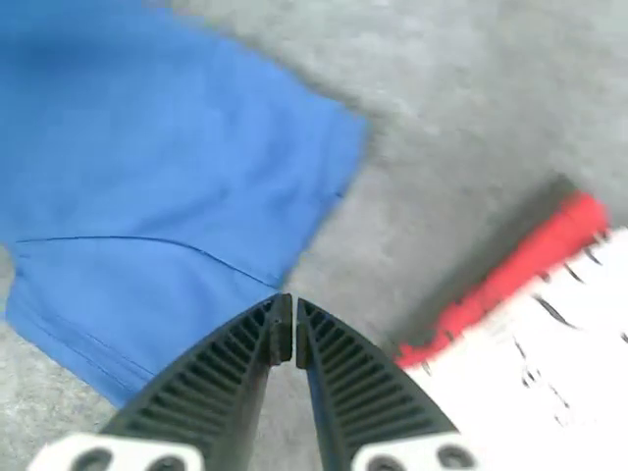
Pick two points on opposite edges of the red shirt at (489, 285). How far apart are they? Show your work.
Physical span ≈ 14.3 cm
Opposite edges: (400, 351), (601, 204)
Apparent span = sqrt((601 - 400)^2 + (351 - 204)^2) = 249 px
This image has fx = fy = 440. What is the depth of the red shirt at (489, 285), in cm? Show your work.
Distance = focal length * physical span / apparent span = 440 * 14.3 / 249 = 25.3 cm
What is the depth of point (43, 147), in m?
0.234
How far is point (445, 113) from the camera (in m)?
0.264
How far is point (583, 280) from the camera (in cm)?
24.4
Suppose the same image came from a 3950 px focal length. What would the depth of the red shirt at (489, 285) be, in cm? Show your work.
Distance = focal length * physical span / apparent span = 3950 * 14.3 / 249 = 226.8 cm
